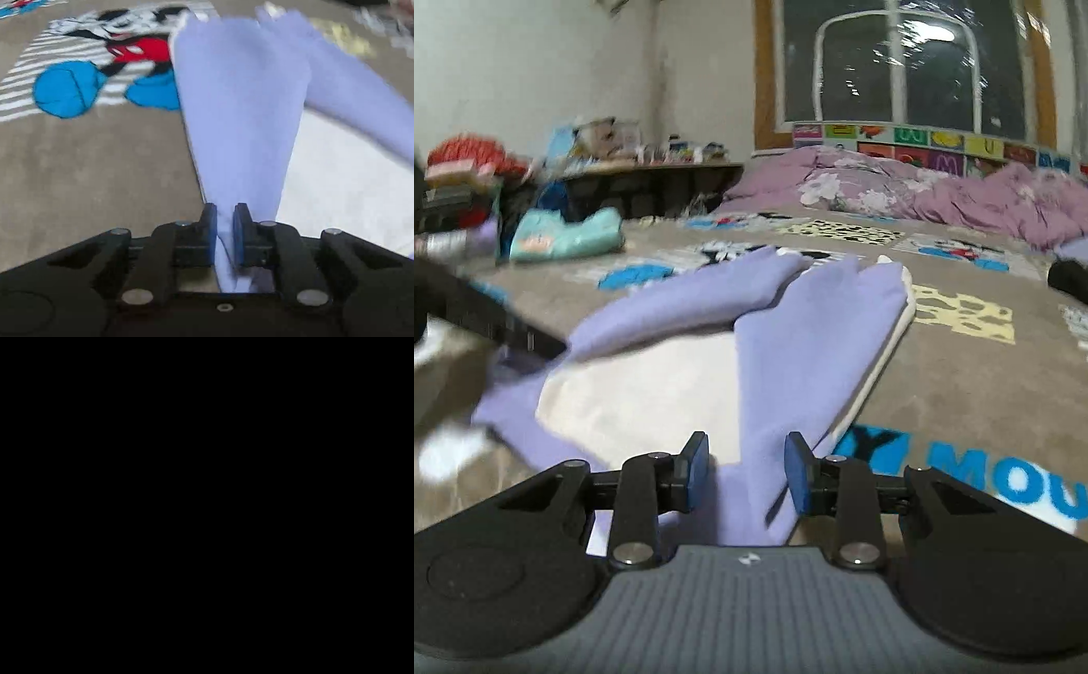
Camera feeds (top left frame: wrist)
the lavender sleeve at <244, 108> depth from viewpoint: 221 mm
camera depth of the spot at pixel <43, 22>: 434 mm
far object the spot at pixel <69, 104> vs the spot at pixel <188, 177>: the spot at pixel <69, 104>
